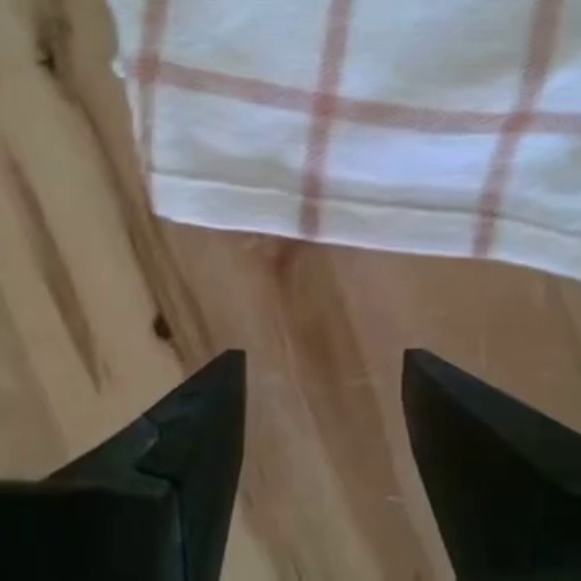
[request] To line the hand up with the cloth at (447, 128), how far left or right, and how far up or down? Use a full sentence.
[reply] The lateral and vertical move bringing the gripper in line with the cloth at (447, 128) is 0.045 meters right and 0.046 meters up.
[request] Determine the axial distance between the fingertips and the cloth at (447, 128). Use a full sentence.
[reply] Along the gripper's pointing direction, the cloth at (447, 128) lies ahead of the fingertips by 0.084 meters.
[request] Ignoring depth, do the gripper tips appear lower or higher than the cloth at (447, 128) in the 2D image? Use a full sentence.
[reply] In the 2D image, the gripper tips appear lower than the cloth at (447, 128).
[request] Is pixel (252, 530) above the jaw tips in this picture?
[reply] No.
